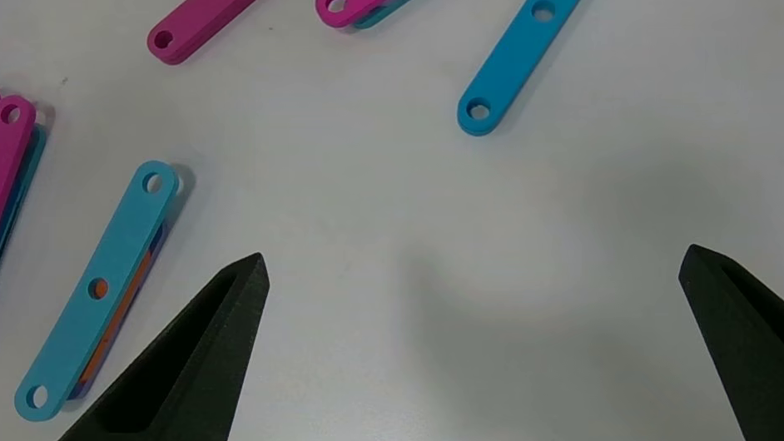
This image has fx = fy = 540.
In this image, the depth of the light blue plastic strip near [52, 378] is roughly 8.7 inches.
